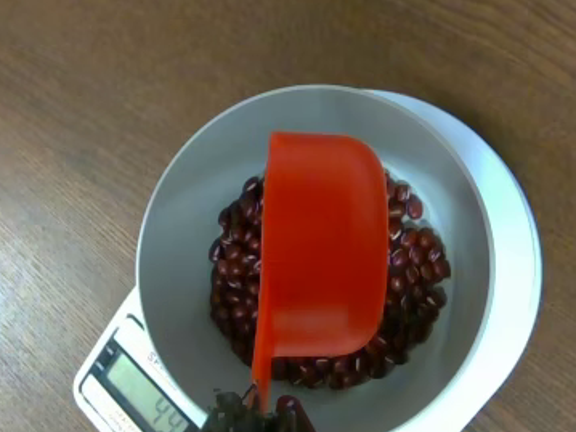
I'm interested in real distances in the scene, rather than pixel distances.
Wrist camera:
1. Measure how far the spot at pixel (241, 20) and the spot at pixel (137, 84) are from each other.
0.071m.
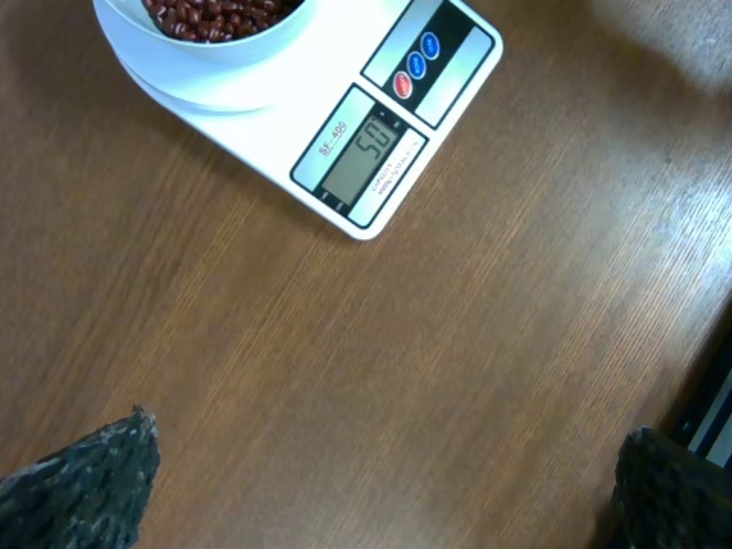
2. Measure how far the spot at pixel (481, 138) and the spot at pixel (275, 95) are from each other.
0.128m.
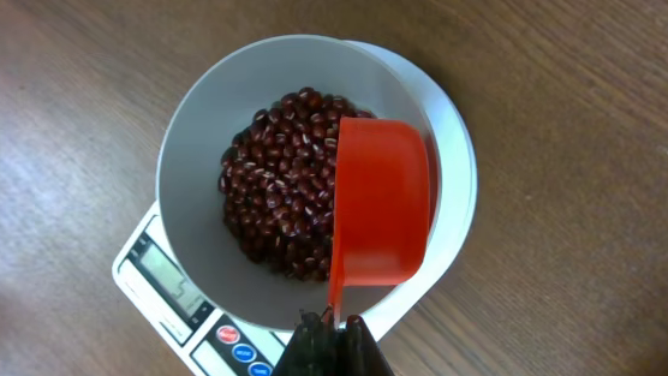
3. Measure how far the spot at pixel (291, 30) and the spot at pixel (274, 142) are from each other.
0.099m.
